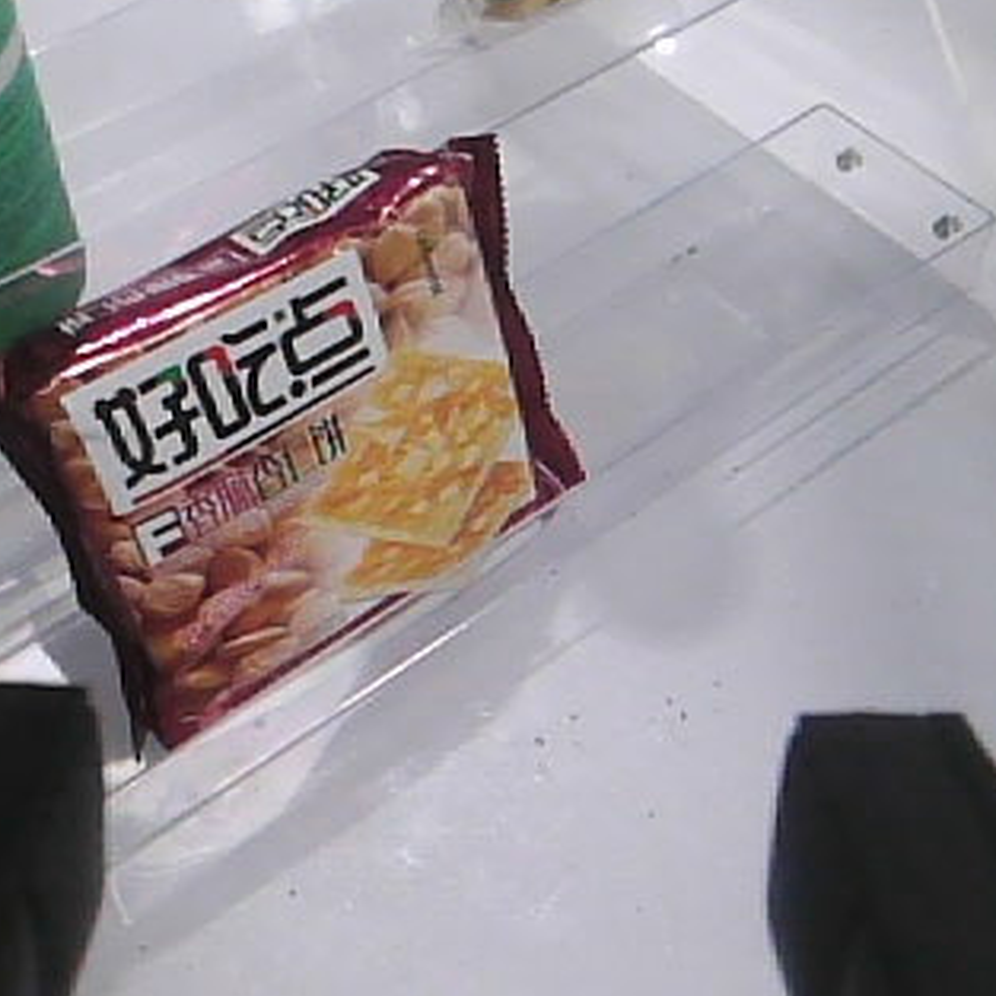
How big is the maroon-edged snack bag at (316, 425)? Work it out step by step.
True size ≈ 13.4 cm
Opposite edges: (68, 556), (519, 319)
Size in pixels = √((519 - 68)² + (556 - 319)²) = 509 px
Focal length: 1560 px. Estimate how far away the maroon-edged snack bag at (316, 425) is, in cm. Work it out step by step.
Distance from the camera = focal length · true size / size in pixels = 1560 · 13.4 / 509 = 41.1 cm
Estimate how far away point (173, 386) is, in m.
0.362
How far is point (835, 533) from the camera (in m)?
0.470
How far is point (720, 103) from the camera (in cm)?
60.0
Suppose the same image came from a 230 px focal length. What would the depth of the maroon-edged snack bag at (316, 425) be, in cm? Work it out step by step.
Distance from the camera = focal length · true size / size in pixels = 230 · 13.4 / 509 = 6.1 cm
